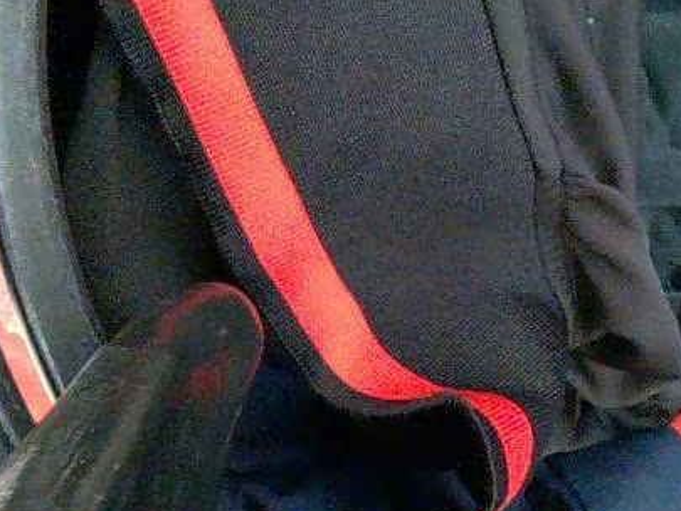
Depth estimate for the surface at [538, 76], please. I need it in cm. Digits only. 15.4
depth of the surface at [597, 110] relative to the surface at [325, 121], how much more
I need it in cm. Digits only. 2.8
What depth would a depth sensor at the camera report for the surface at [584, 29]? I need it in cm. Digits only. 16.1
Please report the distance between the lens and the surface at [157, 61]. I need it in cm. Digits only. 12.3
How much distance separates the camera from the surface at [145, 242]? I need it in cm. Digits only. 13.1
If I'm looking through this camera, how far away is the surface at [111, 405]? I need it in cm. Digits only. 6.7
